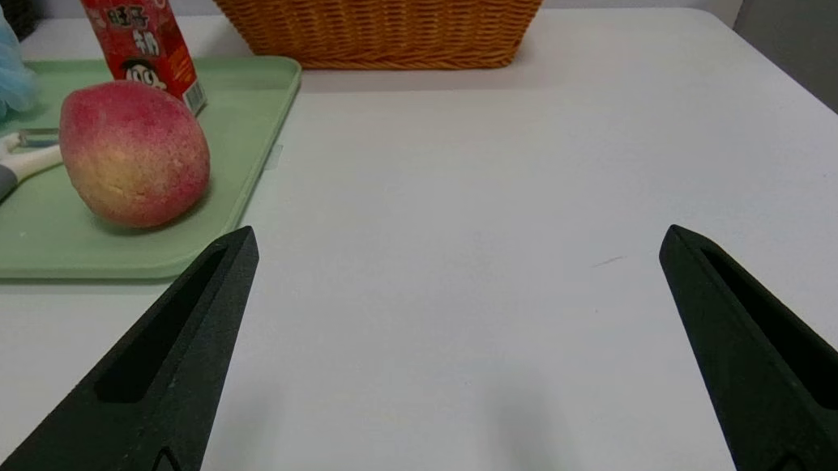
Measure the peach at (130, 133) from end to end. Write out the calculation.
Actual size ~ 7.4 cm
Edges: (117, 81), (153, 225)
Size in pixels = sqrt((153 - 117)**2 + (225 - 81)**2) = 148 px
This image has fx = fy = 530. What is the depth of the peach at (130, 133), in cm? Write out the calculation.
Distance from the camera = focal length * actual size / size in pixels = 530 * 7.4 / 148 = 26.5 cm
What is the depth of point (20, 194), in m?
0.32
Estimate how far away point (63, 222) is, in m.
0.30
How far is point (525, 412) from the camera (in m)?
0.20
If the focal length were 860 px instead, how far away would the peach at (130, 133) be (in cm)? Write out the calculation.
Distance from the camera = focal length * actual size / size in pixels = 860 * 7.4 / 148 = 43.0 cm
